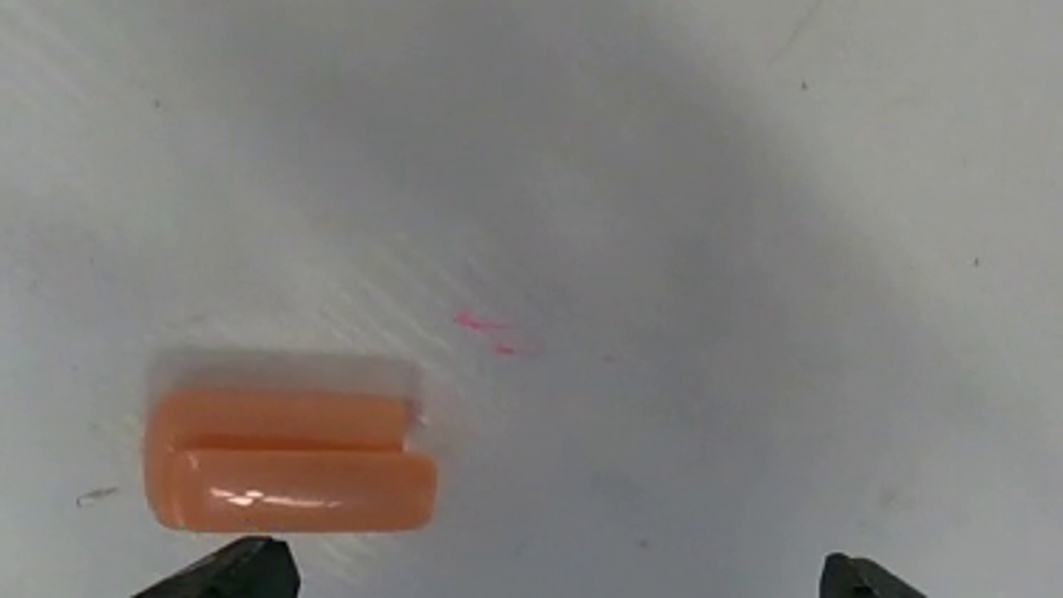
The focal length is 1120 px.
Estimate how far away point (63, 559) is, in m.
0.190
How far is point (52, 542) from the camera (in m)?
0.188
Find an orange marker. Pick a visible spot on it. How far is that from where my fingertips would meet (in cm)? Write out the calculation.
Where the fingertips would meet: at (546, 574), depth ≈ 14.9 cm
Orange marker: at (236, 460), depth ≈ 17.4 cm
Ahead = object depth - fingertip depth = 17.4 - 14.9 = 2.5 cm
Right of the fingertips ≈ -4.9 cm
Down from the fingertips ≈ -1.5 cm
Distance = √(ahead² + right² + down²) = √(2.5² + (-4.9)² + (-1.5)²) = 5.7 cm
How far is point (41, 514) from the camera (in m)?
0.185
